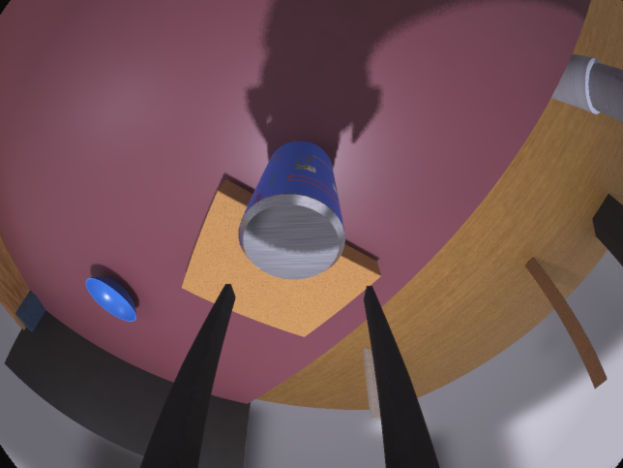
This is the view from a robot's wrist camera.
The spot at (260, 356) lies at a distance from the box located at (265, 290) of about 11.6 in.
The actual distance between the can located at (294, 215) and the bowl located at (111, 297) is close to 21.2 in.
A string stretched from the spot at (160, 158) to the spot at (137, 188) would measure 2.4 in.
